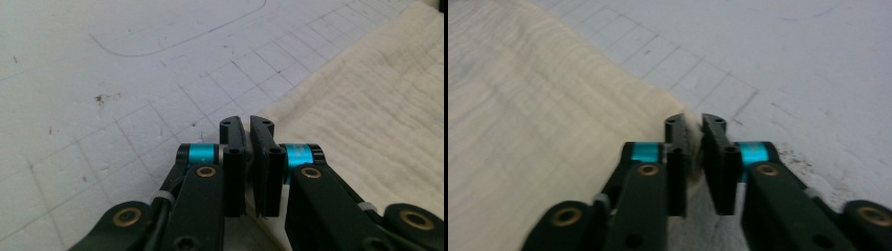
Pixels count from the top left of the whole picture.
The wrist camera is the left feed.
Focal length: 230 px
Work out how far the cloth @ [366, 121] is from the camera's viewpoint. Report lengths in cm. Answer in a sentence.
The camera sees the cloth @ [366, 121] at a depth of 13.6 cm.
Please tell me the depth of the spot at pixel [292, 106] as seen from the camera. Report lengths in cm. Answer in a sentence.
The estimated depth of the spot at pixel [292, 106] from the camera is 13.0 cm.
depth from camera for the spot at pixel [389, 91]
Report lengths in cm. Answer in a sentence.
The spot at pixel [389, 91] lies at roughly 15.1 cm from the camera.
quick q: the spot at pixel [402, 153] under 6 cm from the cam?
no
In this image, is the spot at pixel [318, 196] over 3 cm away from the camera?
yes
